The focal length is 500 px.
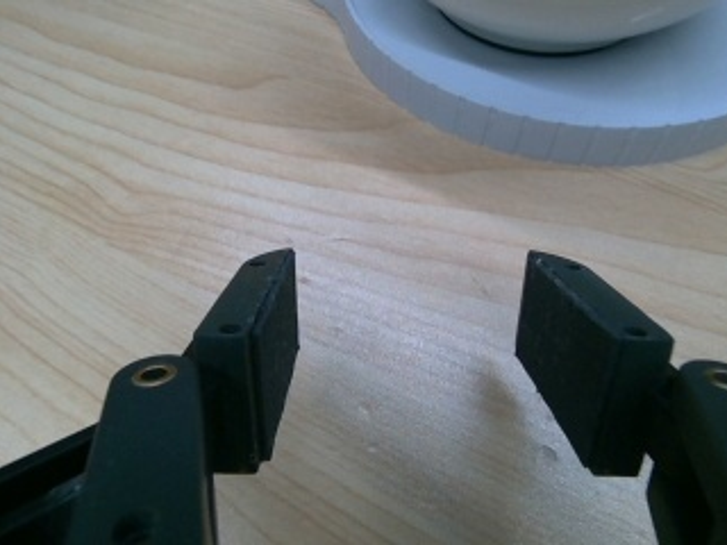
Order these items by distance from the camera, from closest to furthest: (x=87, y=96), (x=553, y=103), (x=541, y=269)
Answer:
(x=541, y=269) < (x=553, y=103) < (x=87, y=96)

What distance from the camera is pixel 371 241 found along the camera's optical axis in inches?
5.43

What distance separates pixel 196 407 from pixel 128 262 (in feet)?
0.296

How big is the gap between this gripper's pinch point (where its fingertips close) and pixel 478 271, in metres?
0.029

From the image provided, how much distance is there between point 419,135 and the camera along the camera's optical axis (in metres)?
0.160

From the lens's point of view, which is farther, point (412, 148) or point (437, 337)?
point (412, 148)

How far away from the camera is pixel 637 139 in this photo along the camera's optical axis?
14.2cm

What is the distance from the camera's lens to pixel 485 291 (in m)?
0.129

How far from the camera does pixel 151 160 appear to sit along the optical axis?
158mm

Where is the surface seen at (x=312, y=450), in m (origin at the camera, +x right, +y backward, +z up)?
(-0.011, -0.109, -0.039)

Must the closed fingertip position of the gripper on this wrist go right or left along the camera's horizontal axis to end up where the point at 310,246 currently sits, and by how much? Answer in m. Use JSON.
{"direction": "left", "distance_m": 0.025}

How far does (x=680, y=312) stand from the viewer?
0.406 ft

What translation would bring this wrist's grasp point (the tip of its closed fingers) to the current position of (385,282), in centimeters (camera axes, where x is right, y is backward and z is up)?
(-0.4, -1.9, 0.4)

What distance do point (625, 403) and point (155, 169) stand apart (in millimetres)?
143

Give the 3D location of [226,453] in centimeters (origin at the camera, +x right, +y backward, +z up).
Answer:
(-2.1, -7.6, -2.8)

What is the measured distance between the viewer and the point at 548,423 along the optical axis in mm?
110

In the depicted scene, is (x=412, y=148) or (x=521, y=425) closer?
(x=521, y=425)

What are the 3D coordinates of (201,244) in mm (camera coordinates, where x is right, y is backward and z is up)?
(-46, -140, 8)

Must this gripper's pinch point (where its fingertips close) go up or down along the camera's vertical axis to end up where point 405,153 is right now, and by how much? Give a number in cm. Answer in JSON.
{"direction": "up", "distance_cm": 4.4}

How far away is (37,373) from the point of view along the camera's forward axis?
0.120m

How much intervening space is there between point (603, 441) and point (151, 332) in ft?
0.341

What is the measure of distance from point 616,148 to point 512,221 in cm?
4.0

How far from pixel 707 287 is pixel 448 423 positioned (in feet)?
0.258

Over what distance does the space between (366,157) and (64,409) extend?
106 millimetres

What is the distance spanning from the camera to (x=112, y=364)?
12.1cm

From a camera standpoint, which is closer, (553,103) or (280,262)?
(280,262)

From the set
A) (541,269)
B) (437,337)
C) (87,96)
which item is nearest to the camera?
(541,269)
